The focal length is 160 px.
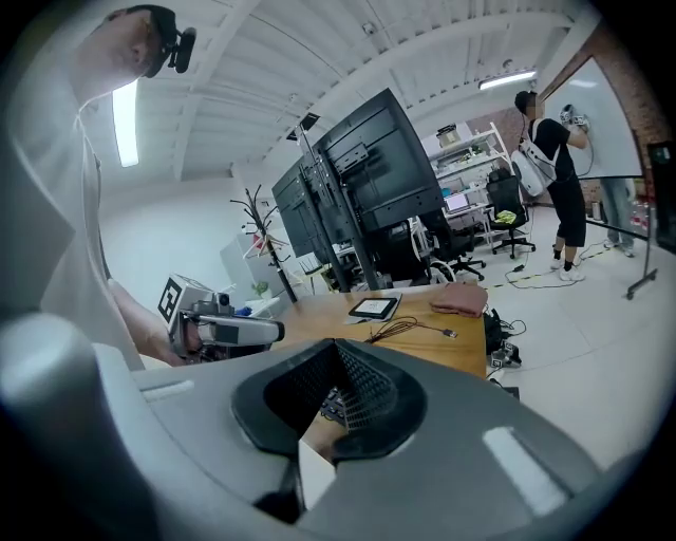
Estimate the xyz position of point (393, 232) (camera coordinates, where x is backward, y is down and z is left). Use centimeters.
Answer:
(-176.3, -38.4, -62.9)

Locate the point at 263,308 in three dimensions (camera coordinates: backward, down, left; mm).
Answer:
(-1141, 324, 583)

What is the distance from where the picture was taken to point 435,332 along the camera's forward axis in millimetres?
335

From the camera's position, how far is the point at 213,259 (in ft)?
5.753

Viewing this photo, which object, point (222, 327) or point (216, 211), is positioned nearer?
point (222, 327)

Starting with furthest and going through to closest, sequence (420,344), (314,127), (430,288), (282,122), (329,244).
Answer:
(314,127), (282,122), (329,244), (430,288), (420,344)

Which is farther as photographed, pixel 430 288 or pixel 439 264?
pixel 439 264

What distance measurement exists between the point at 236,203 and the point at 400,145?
2461mm

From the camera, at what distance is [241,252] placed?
152.7 cm

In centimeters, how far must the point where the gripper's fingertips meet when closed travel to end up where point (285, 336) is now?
61.4

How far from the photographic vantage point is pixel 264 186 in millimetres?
2420

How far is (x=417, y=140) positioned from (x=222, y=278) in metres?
2.347

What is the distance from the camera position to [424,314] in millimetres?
418

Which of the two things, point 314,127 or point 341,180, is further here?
point 314,127

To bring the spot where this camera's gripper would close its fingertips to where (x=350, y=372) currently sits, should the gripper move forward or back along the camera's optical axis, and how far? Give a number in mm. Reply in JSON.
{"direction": "back", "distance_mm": 18}

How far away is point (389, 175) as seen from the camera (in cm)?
70.5

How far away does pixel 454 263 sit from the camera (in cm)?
185.0

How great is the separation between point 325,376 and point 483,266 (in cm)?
243.9

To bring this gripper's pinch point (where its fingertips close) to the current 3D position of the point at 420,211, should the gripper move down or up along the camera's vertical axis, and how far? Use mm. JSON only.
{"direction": "up", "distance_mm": 304}

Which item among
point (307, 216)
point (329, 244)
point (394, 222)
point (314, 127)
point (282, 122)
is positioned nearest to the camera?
point (394, 222)

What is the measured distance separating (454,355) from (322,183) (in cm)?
93.0

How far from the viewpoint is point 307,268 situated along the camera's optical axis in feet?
7.741

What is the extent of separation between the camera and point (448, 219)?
239.4cm

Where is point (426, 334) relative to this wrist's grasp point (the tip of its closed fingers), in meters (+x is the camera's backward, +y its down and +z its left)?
(-0.237, 0.114, -0.220)

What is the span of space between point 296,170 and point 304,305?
3.046 ft

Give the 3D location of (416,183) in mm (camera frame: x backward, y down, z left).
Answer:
(-648, -386, -361)

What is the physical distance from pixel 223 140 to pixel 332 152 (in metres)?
1.945
